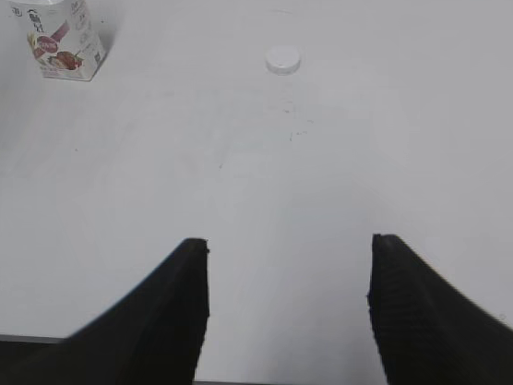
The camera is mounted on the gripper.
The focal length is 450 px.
Operator: Which way, up or down in the image, would the white cap at pixel [283, 59] have to slide to end up at the bottle?
Robot: up
Operator: In this image, would the white cap at pixel [283, 59] be right or left of the bottle?
Robot: right
Operator: Is the white cap at pixel [283, 59] less than 7 cm wide?
Robot: Yes
